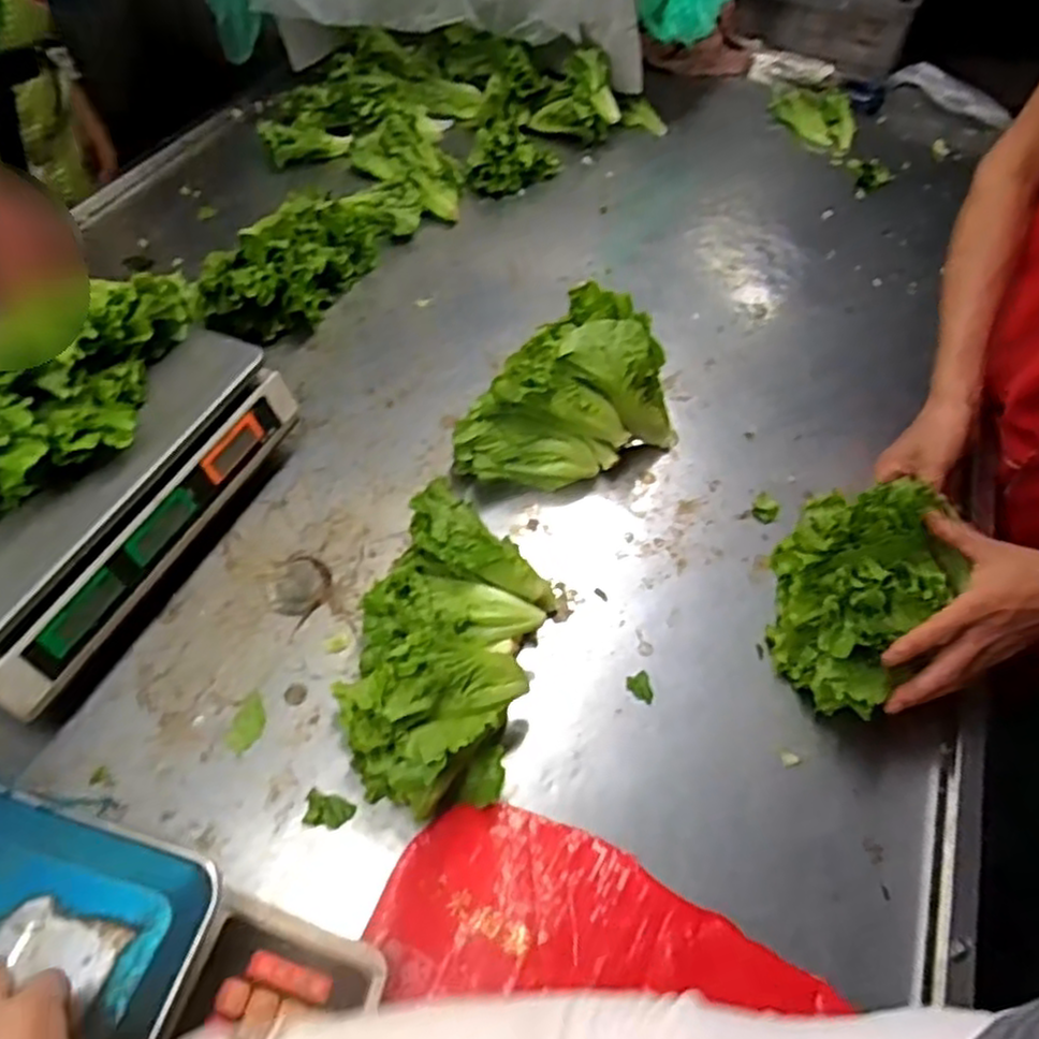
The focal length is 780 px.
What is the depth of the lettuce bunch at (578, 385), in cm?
72.8
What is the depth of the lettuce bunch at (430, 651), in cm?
57.7
